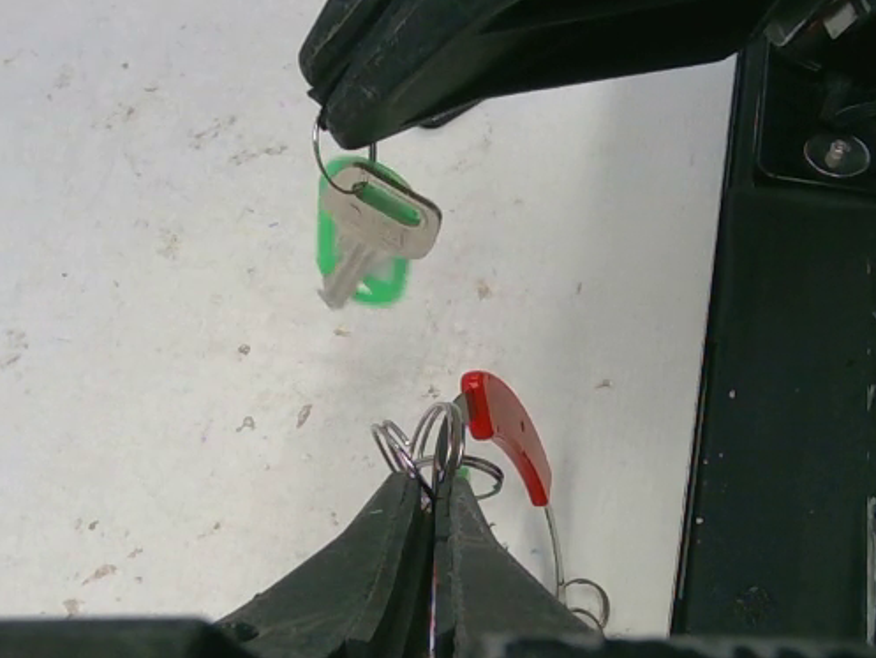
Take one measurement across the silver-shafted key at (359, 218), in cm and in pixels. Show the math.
Real size ≈ 2.1 cm
Opposite edges: (334, 177), (386, 263)
Size in the image = √((386 − 334)² + (263 − 177)²) = 100 px
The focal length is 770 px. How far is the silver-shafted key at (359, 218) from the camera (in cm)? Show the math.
Distance = focal length × real size / size in the image = 770 × 2.1 / 100 = 16.2 cm
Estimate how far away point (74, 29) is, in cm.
45.6
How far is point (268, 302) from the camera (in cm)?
34.6
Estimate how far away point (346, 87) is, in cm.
12.8
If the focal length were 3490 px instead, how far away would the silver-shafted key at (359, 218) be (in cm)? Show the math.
Distance = focal length × real size / size in the image = 3490 × 2.1 / 100 = 73.3 cm
